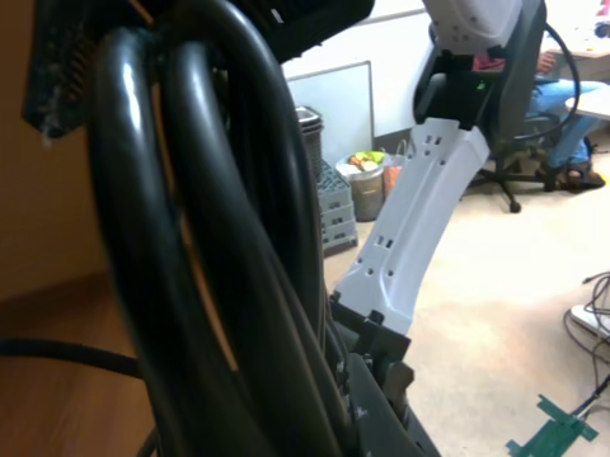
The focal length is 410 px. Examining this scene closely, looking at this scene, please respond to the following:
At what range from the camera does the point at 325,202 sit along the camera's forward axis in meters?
2.061

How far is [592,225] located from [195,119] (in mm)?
2447

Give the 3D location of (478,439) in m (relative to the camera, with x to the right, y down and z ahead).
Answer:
(0.530, 0.646, 1.223)

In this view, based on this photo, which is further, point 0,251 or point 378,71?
point 378,71

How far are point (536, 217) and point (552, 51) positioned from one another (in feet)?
3.063

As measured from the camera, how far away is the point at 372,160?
238.9 centimetres

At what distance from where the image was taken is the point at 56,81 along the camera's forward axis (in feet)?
0.563

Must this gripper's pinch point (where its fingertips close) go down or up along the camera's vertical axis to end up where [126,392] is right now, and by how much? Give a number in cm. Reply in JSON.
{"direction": "down", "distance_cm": 18.3}

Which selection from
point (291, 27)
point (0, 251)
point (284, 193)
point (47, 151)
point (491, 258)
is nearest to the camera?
point (284, 193)

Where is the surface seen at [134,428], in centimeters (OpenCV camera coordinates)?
(-20.5, 24.0, 50.4)

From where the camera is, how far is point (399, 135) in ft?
8.226

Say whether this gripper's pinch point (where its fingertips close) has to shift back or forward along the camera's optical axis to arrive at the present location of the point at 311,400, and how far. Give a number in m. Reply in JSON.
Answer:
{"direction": "back", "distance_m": 0.033}

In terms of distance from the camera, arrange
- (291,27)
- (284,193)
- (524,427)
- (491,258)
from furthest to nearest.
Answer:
(491,258) → (524,427) → (291,27) → (284,193)

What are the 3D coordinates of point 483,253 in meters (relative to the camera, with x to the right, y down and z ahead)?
(0.883, 0.122, 1.990)

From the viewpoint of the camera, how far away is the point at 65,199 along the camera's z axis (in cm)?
78.5

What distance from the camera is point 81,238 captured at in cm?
82.6

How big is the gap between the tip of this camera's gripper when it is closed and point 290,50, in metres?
0.099

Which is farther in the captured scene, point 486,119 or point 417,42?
point 417,42

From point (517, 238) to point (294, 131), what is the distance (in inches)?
88.34

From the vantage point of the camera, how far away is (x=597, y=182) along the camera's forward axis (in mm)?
2282

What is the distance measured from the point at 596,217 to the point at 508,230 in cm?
45.3

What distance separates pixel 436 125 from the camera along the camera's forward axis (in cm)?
37.4

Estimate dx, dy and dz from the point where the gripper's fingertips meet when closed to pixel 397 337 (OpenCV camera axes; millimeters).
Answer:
(75, 59, 255)

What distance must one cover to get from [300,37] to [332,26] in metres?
0.013

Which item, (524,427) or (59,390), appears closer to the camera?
(59,390)

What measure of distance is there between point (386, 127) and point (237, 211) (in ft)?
8.288

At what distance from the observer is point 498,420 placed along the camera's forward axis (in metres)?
1.259
